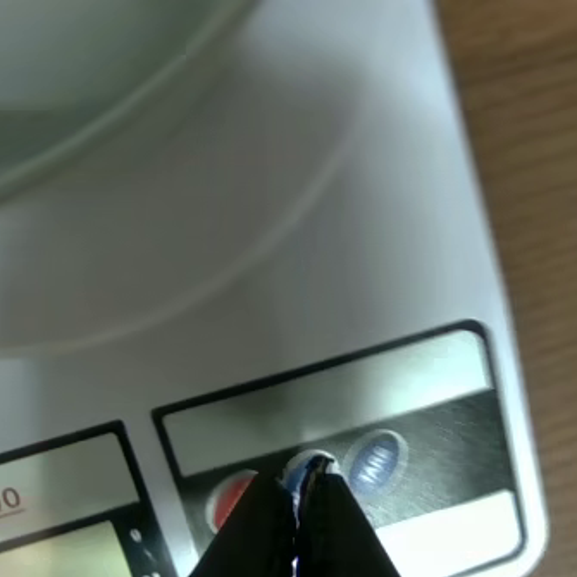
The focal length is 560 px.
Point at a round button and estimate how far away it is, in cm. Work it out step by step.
Location: (221, 491)
Edges: (207, 522), (242, 470)
Size in the image = sqrt((242 - 207)^2 + (522 - 470)^2) = 63 px
True size ≈ 1.3 cm
Depth = focal length * true size / size in the image = 560 * 1.3 / 63 = 11.6 cm
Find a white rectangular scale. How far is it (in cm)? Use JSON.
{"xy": [217, 312], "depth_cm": 10.7}
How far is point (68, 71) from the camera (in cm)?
10.5
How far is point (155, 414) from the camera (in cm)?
10.8
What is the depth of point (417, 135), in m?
0.109
